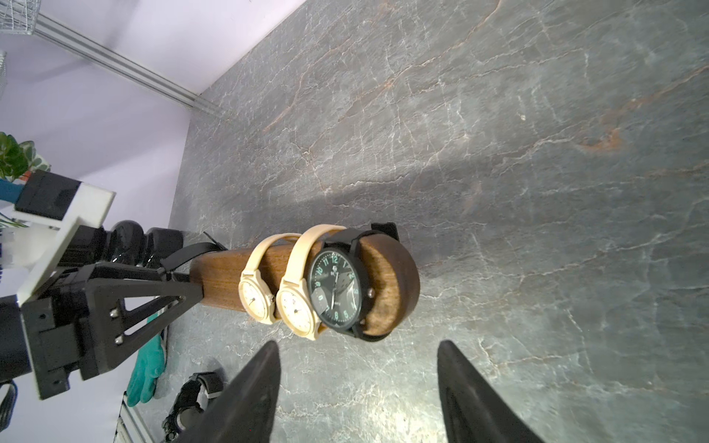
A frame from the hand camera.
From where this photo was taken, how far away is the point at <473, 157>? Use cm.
18.8 cm.
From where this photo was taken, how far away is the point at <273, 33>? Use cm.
44.3 cm.
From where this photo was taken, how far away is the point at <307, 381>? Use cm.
24.9 cm.
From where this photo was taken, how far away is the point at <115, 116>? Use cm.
59.6 cm.
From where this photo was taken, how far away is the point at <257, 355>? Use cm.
8.5 cm.
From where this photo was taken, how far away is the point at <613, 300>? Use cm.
13.0 cm.
